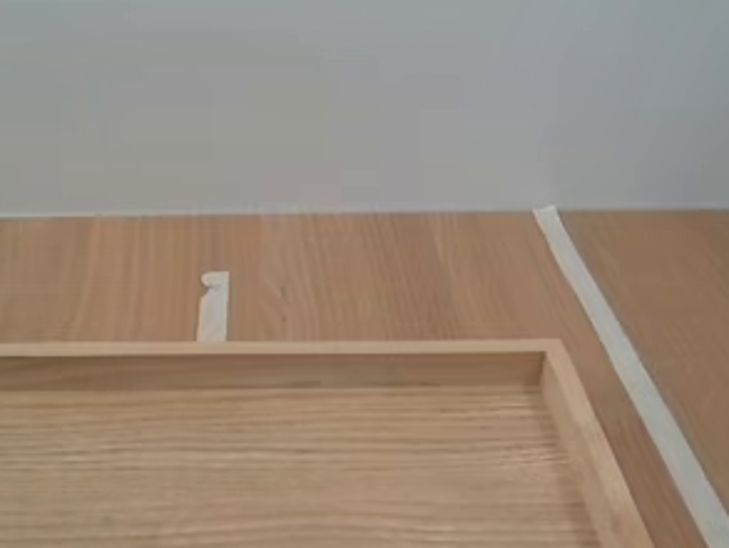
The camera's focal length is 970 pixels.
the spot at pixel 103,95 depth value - 450 millimeters
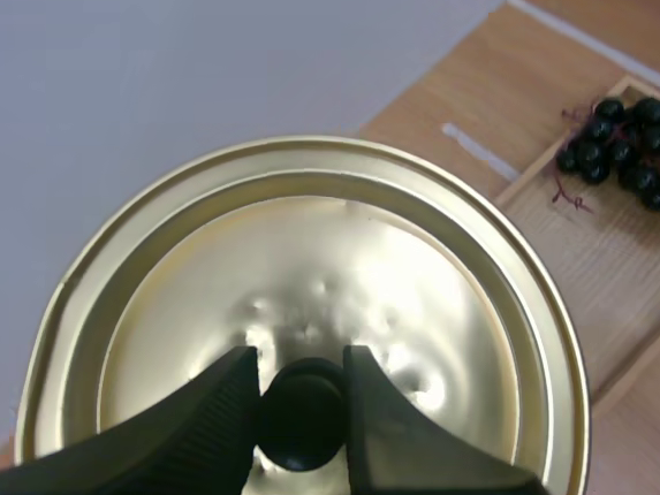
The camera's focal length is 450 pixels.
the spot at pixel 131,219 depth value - 157 millimeters
